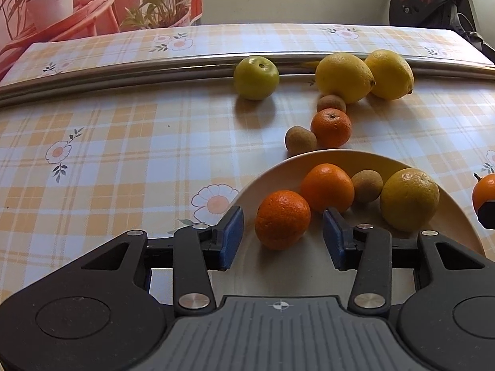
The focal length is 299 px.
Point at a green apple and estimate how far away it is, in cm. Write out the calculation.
Location: (256, 77)
Endpoints: (233, 78), (279, 78)
Apparent span = 279 - 233 = 46 px
True span: about 4.7 cm
Distance from the camera = focal length * true span / apparent span = 299 * 4.7 / 46 = 30.6 cm
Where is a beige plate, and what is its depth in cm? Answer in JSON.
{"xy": [366, 157], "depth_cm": 23.8}
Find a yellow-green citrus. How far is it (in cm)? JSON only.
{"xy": [409, 200], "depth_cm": 19.4}
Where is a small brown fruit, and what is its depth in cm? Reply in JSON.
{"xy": [367, 186], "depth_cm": 21.9}
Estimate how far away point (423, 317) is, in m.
0.051
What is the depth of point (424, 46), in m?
0.483
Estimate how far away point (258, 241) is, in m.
0.199
